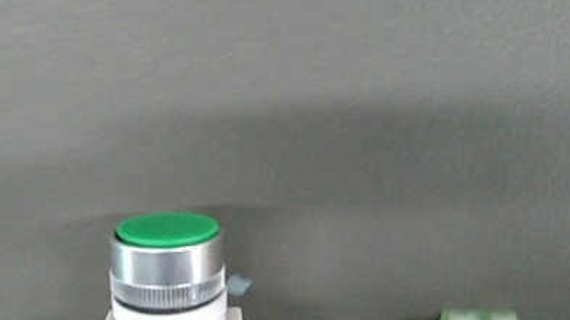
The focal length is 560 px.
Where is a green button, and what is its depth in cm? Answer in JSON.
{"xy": [166, 229], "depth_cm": 13.3}
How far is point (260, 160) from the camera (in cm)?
16.4
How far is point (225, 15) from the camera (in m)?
0.154
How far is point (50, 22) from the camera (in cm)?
15.4
